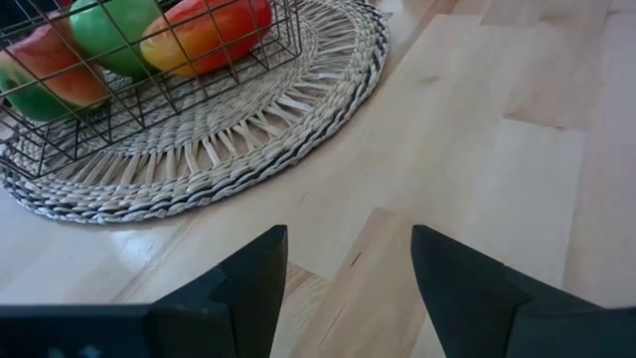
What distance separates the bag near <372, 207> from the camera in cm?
I don't see the bag anywhere in the frame.
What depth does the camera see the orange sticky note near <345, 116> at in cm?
This image doesn't seem to have an orange sticky note in it.
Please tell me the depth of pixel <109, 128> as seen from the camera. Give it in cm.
about 25.6 cm
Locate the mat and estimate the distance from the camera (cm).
<249, 140>, 22.1 cm
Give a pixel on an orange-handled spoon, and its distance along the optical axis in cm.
This image doesn't seem to have an orange-handled spoon in it.
